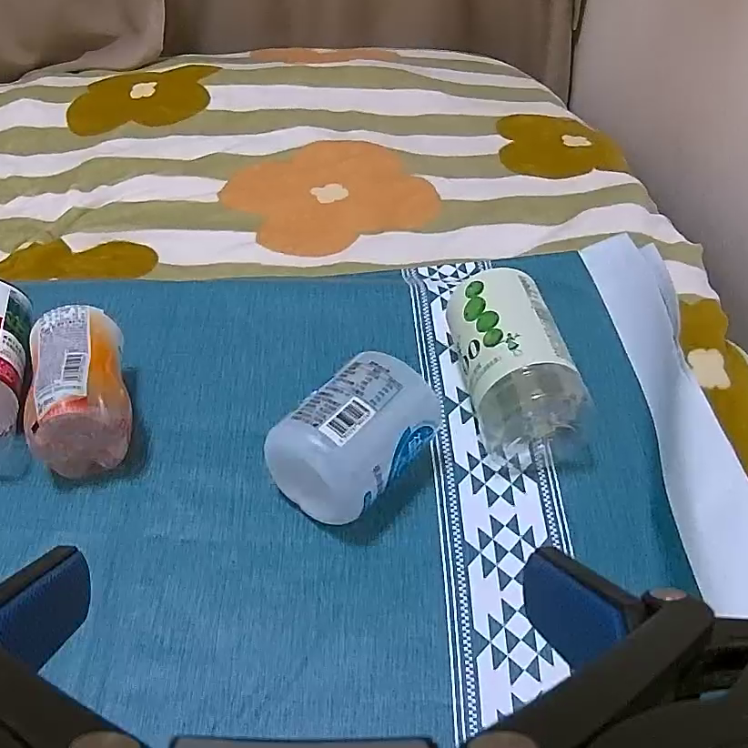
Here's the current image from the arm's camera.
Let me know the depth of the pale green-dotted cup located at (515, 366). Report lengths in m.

It's about 0.333 meters away.

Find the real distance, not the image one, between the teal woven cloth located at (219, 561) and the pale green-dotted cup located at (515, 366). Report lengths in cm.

I'd say 17.8 centimeters.

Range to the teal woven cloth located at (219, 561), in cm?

About 32.9 centimeters from the camera.

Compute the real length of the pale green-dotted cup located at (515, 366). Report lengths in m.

Somewhere around 0.115 meters.

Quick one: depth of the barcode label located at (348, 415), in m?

Approximately 0.313 meters.

